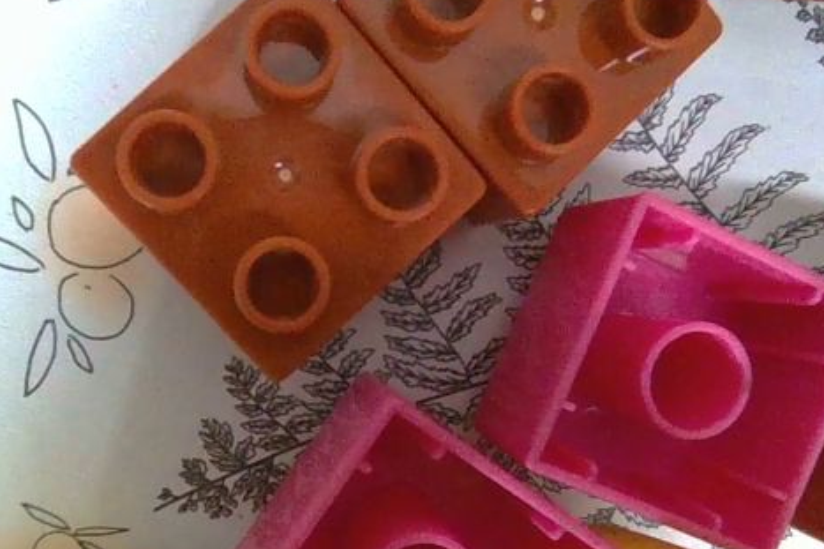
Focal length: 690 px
> From the camera's view, which side of the magenta brick near (676, 366) should you push, left or right, to slide it away from the small orange-brown studded plastic brick near (284, 175)?
Options: right | left
left
> If you faced the camera, which of your ears, right or left, would be nearer to the magenta brick near (676, 366)?
Options: right | left
left
